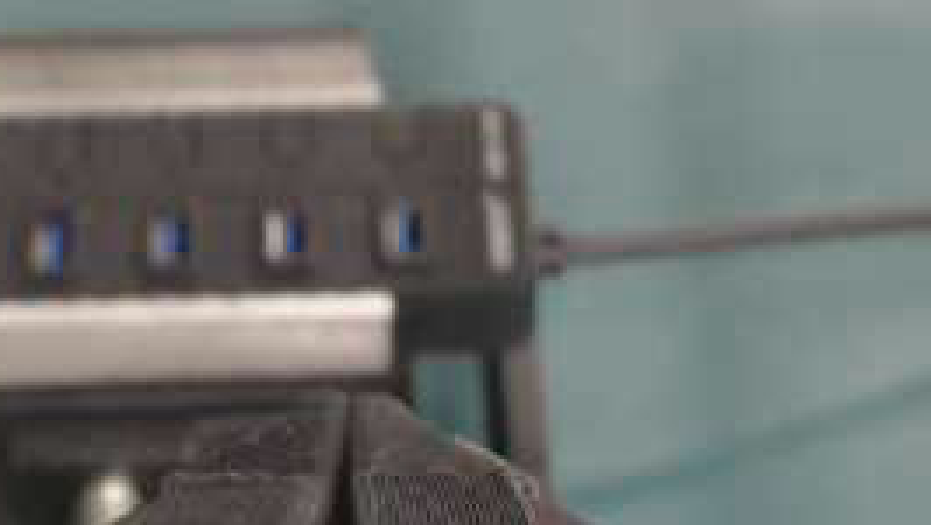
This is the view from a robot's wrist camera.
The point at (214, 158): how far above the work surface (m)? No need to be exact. 0.05 m.
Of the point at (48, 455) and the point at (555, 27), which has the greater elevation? The point at (48, 455).
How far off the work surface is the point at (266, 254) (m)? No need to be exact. 0.05 m.
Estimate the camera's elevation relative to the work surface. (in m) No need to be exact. 0.36 m.
